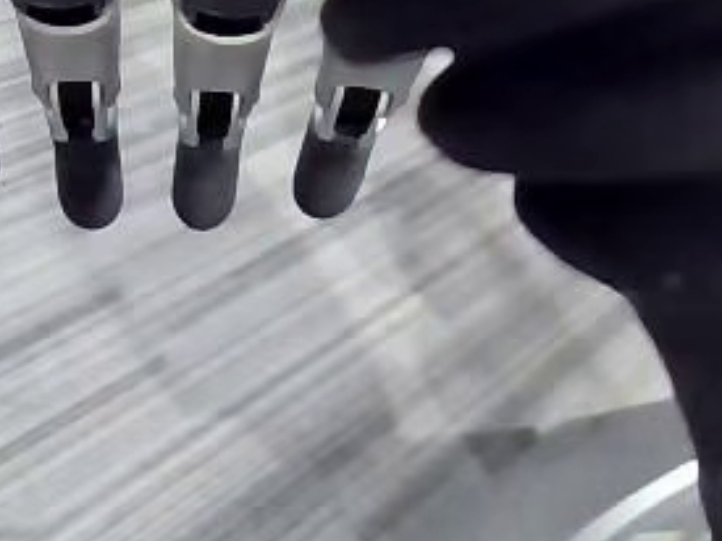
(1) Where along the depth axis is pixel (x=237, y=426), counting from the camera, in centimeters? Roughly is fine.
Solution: 63
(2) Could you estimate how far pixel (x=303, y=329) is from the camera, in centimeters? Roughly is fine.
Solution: 70
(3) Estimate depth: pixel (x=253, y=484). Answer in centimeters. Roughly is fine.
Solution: 63
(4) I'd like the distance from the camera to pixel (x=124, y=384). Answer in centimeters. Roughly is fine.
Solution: 59
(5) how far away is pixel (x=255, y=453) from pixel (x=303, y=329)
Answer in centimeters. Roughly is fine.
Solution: 12
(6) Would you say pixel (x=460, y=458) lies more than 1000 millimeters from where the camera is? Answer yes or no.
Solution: No.
